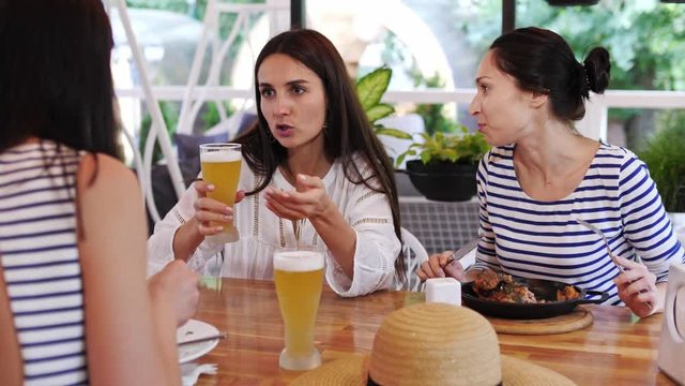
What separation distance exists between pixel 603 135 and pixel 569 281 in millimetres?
2614

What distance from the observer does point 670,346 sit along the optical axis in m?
1.47

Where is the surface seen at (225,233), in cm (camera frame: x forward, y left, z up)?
(202, 26, -9)

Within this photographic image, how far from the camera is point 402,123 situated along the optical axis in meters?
5.26

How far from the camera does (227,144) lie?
6.81 ft

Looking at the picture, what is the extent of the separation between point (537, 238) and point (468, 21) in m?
3.35

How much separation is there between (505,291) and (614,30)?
361 centimetres

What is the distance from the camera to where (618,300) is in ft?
7.22

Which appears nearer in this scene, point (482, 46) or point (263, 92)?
point (263, 92)

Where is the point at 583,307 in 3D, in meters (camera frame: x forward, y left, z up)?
(1.87, -0.50, -0.24)

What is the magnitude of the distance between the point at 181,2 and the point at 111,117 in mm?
5576

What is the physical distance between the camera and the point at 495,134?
2227mm

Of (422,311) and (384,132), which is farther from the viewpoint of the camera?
(384,132)

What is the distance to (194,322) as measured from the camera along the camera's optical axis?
69.5 inches

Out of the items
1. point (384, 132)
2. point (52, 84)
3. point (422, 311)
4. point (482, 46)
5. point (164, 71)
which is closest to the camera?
point (52, 84)

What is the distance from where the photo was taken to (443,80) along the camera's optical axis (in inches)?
211

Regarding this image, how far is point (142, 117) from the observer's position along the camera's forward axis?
655cm

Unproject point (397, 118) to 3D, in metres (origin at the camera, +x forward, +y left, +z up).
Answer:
(5.25, -0.32, 0.43)

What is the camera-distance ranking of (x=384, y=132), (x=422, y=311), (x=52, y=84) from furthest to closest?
(x=384, y=132)
(x=422, y=311)
(x=52, y=84)

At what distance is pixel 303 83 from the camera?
2301 millimetres

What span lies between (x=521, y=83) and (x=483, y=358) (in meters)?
1.16

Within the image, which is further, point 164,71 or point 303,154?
point 164,71

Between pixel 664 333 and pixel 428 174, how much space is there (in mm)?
2178
